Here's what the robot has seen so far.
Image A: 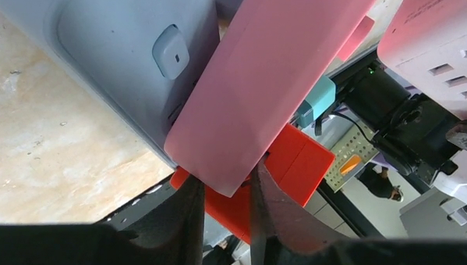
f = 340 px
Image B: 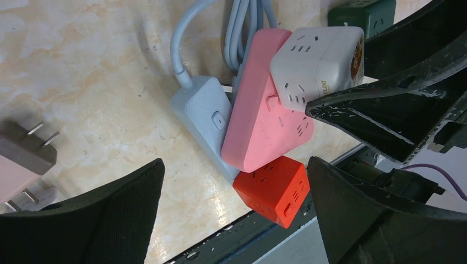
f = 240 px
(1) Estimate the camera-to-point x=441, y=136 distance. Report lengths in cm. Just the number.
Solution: 15.5
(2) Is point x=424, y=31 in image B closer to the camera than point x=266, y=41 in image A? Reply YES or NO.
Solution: NO.
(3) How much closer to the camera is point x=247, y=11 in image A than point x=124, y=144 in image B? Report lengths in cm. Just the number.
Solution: 13.7
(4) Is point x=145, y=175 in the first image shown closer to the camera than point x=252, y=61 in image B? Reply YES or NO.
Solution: NO.
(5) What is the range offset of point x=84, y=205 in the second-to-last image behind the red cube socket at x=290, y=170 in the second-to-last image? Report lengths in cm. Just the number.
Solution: 6.7
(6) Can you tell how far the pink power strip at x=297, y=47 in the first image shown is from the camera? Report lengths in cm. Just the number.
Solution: 9.1
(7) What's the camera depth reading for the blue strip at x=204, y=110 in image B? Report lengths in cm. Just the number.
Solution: 21.4
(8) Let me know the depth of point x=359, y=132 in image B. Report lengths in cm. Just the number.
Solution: 18.0
